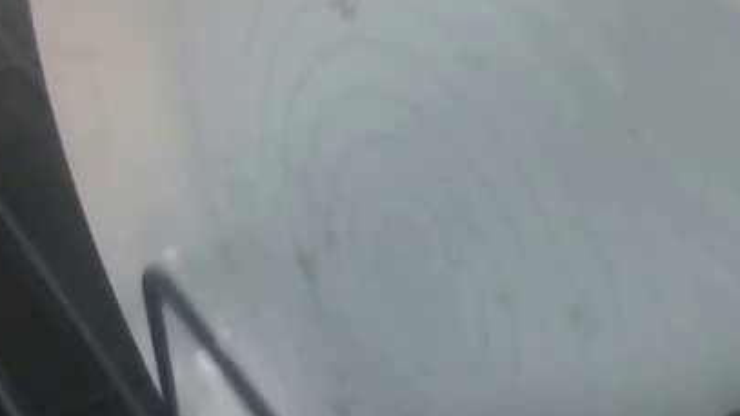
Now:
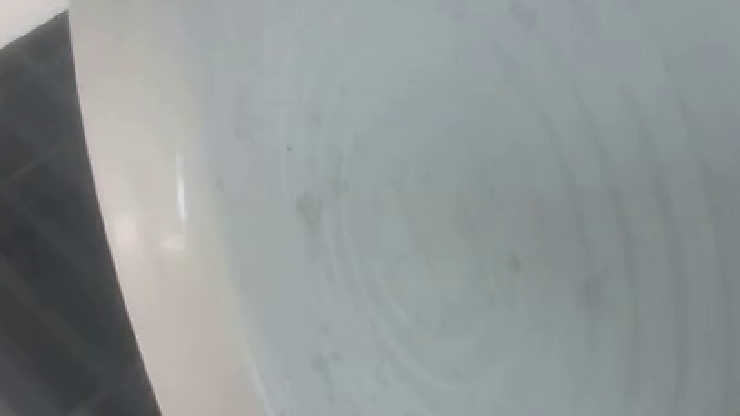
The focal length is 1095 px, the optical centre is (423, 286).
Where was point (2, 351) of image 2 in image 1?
out of view
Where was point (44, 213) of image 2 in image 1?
out of view
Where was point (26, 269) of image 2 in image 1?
out of view
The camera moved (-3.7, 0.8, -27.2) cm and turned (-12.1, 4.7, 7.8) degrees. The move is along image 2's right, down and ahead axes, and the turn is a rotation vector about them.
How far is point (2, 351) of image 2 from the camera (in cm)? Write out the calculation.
In image 1: out of view, so can't triangulate
Estimated depth ~ 51.3 cm
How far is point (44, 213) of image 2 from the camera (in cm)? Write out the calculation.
In image 1: out of view, so can't triangulate
Estimated depth ~ 54.8 cm
